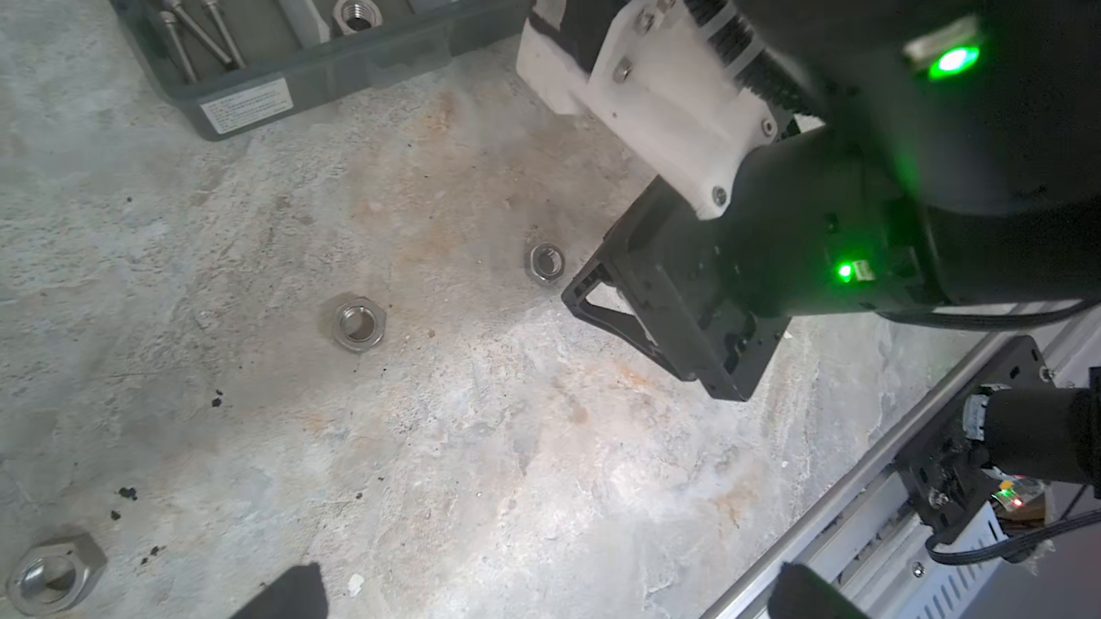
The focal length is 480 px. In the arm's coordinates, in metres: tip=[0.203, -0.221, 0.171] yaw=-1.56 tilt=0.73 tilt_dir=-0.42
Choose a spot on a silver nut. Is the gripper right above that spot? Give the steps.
Silver nut: at (59, 567)
Spot straight below the gripper: (432, 478)
Error right in the picture ~ -0.146 m
Error up in the picture ~ -0.024 m
Picture right, in the arm's axes = (cos(yaw), sin(yaw)) = (cos(-1.56), sin(-1.56)) = (0.011, -1.000)
Picture up, in the arm's axes = (-sin(yaw), cos(yaw)) = (1.000, 0.011)
Move = error right * picture right + error up * picture up = -0.146 * (0.011, -1.000) + (-0.024) * (1.000, 0.011) = (-0.026, 0.146) m
Goal = tip + move = (0.203, -0.221) + (-0.026, 0.146) = (0.177, -0.075) m
Distance to move = sqrt((-0.026)**2 + 0.146**2) = 0.148 m
Lined up (within 0.02 m)? 0.148 >= 0.02, so no
